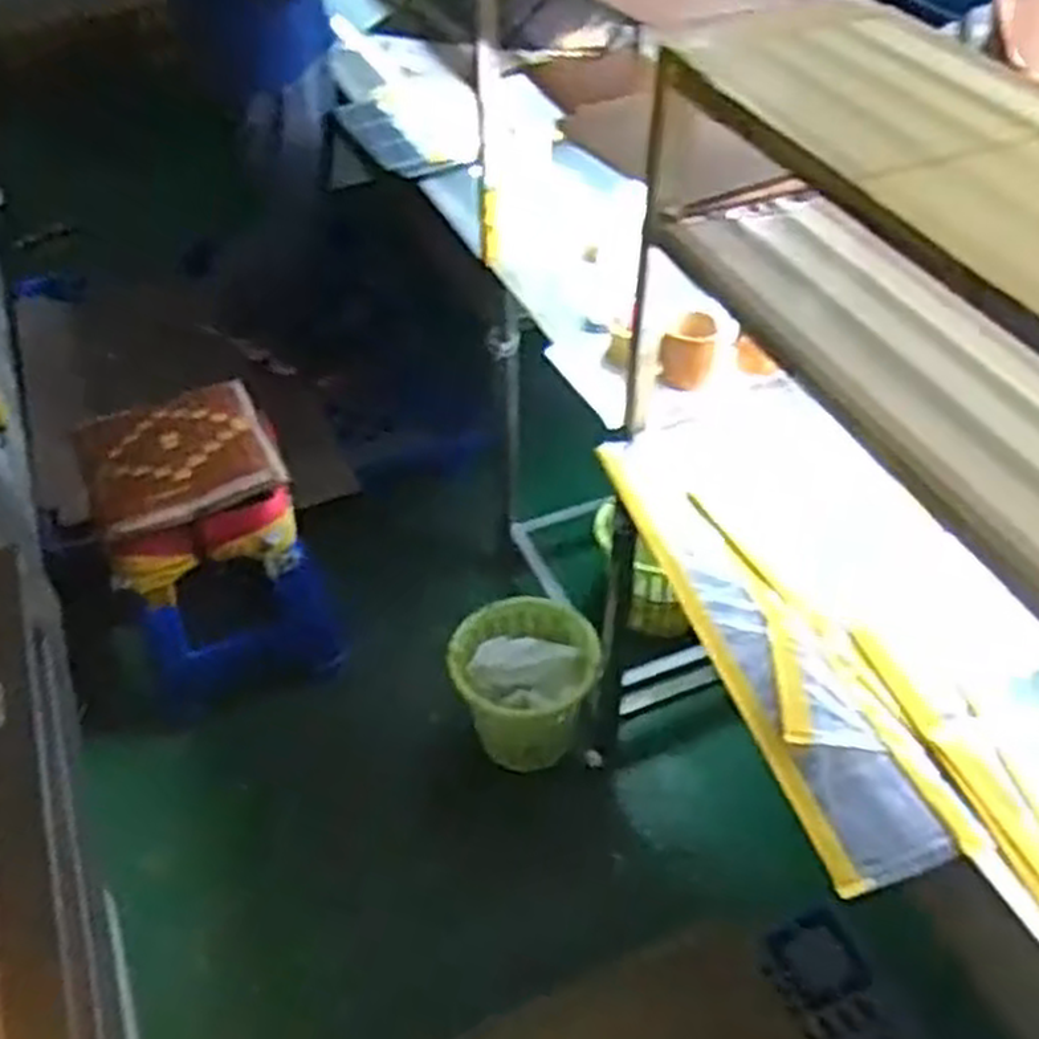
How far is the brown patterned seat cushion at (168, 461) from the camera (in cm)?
180.0
